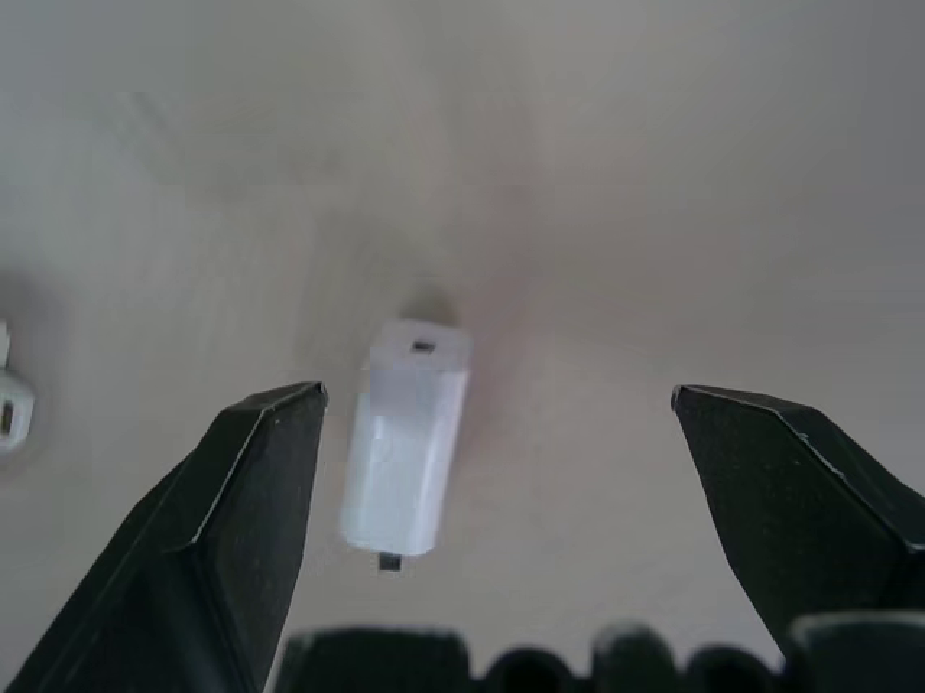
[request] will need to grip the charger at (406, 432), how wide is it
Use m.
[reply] 0.024 m
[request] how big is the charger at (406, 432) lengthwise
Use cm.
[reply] 5.8 cm
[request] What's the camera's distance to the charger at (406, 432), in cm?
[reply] 12.8 cm
